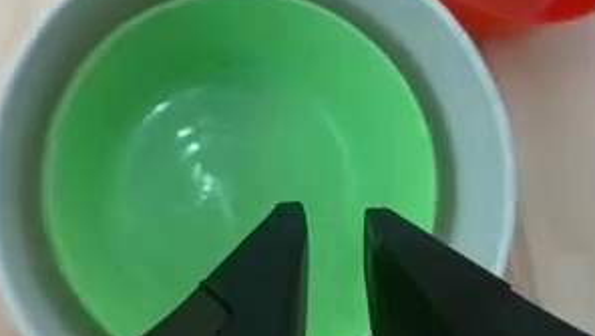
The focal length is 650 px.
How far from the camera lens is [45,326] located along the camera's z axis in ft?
0.549

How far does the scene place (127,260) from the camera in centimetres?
22.4

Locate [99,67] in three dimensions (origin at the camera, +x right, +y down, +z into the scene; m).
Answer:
(-0.061, -0.031, 0.196)

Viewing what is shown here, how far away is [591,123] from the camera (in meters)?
0.280

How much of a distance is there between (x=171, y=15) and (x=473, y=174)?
4.12 inches

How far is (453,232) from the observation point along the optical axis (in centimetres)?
20.0

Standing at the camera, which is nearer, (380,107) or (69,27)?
(69,27)

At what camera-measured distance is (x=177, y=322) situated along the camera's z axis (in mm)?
68

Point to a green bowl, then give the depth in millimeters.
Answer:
(212,153), 238 millimeters

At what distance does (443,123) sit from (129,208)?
0.111 m

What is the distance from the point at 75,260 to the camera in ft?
0.622

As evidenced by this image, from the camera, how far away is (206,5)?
20.4cm

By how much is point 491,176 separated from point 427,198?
0.075ft

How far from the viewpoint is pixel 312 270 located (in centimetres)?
23.2

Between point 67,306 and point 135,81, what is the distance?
3.08 inches

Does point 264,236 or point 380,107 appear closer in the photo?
point 264,236

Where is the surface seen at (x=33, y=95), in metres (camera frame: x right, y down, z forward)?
(-0.074, -0.020, 0.179)

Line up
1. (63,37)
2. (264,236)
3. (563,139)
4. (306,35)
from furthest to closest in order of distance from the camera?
(563,139)
(306,35)
(63,37)
(264,236)

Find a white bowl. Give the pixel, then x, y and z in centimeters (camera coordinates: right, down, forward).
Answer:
(483, 153), at (5.5, -0.4, 19.4)
